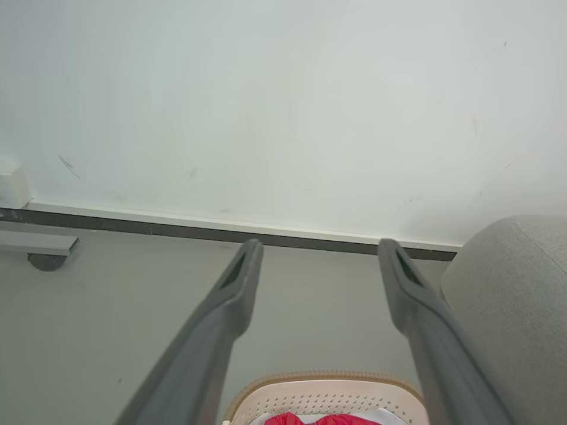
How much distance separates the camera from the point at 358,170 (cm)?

71.6 cm.

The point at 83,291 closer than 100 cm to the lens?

Yep.

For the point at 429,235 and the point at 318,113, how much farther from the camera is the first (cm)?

20.7 cm.

